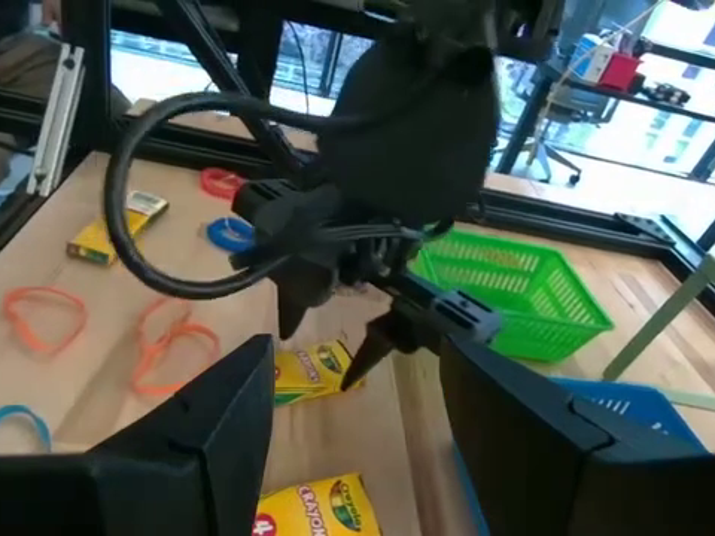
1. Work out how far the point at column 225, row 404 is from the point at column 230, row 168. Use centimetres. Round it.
52 cm
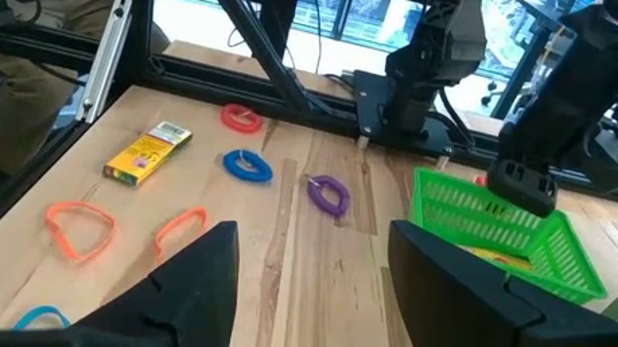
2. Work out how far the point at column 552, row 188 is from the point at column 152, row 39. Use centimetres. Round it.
48 cm
